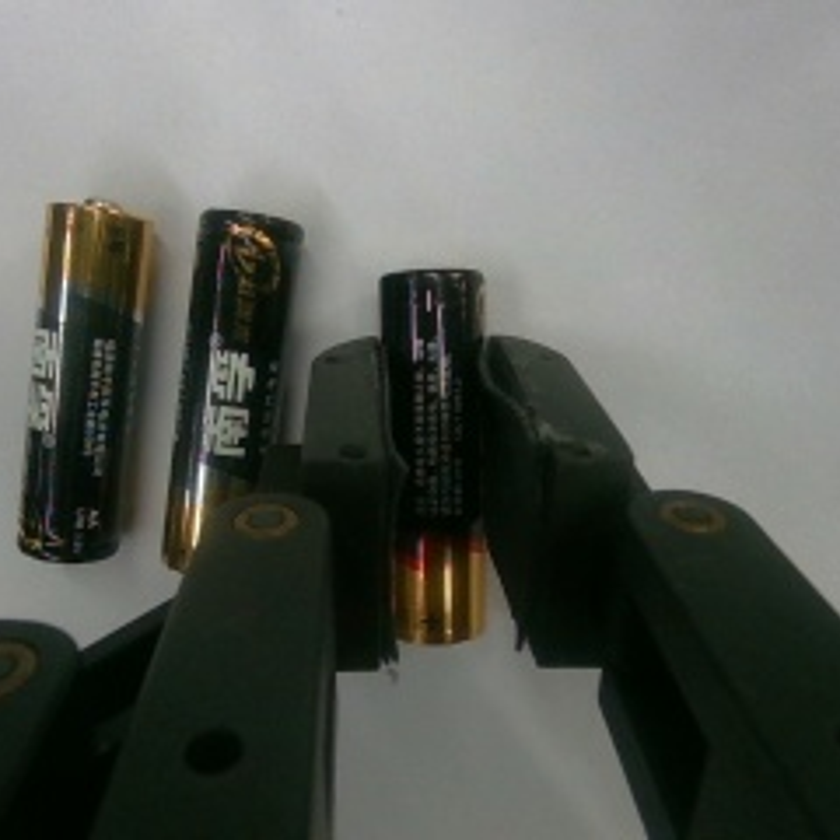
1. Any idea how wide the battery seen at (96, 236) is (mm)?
14 millimeters
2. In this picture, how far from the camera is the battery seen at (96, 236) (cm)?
Somewhere near 10.1 centimeters.
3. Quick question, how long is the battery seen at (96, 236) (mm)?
49 millimeters end to end.
